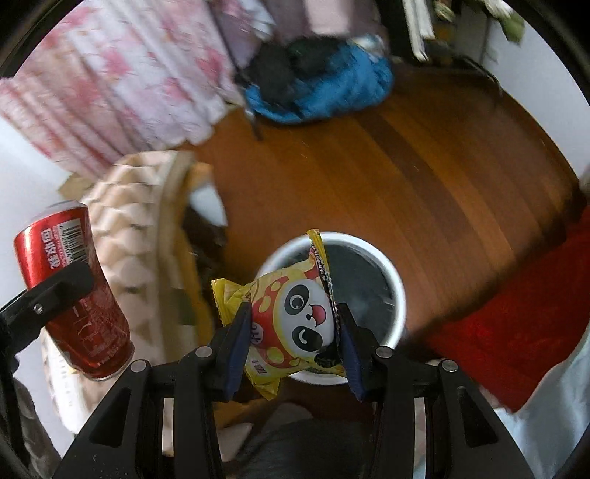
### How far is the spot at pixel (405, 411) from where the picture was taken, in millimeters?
47 mm.

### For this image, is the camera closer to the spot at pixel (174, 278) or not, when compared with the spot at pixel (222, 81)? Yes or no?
Yes.

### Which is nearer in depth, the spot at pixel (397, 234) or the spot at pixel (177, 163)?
The spot at pixel (177, 163).

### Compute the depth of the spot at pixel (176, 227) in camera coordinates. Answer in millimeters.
432 mm.

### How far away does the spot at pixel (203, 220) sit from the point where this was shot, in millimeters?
641 mm.

